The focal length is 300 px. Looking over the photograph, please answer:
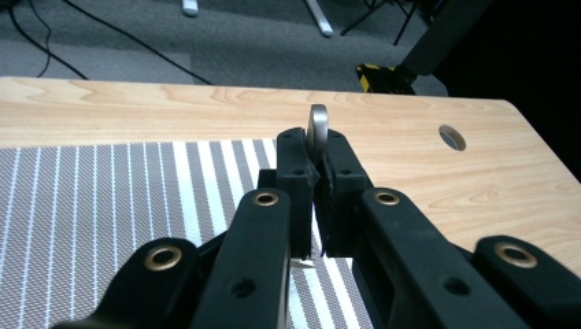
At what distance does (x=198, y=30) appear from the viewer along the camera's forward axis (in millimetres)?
1410

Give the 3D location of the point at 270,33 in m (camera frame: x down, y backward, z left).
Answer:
(-0.705, -1.595, 0.107)

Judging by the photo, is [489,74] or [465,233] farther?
[489,74]

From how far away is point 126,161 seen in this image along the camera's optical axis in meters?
0.257

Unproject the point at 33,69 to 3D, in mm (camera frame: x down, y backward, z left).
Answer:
(-328, -1015, 884)

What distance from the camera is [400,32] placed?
1.938 metres

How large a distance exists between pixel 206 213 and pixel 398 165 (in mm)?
243

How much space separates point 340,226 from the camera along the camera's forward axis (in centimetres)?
8.9

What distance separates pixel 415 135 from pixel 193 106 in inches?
11.89

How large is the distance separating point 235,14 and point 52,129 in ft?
5.056

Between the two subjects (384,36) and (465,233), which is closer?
(465,233)

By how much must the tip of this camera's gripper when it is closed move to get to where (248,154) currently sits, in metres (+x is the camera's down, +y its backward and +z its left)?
(-0.006, -0.197, 0.048)

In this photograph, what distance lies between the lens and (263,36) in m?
1.561

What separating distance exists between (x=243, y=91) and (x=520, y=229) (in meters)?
0.400

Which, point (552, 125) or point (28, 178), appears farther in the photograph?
point (552, 125)

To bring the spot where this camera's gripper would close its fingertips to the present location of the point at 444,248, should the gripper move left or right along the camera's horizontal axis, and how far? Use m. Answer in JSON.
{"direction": "right", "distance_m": 0.026}

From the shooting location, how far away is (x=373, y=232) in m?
0.070

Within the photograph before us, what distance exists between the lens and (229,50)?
1.411 meters

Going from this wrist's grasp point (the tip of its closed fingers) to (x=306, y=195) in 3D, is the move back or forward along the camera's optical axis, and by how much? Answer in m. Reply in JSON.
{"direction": "back", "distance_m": 0.022}

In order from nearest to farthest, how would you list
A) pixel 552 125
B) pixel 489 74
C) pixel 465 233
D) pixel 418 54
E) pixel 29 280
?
pixel 29 280
pixel 465 233
pixel 552 125
pixel 489 74
pixel 418 54

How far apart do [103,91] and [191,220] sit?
15.9 centimetres

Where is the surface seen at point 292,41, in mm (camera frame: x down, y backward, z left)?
(-671, -1620, -11)

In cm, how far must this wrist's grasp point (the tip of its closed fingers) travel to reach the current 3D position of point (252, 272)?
6.0

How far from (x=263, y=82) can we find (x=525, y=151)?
1.066m

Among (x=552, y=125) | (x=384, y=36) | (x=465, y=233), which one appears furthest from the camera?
(x=384, y=36)

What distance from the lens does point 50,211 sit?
21.7cm

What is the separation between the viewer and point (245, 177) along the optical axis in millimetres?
289
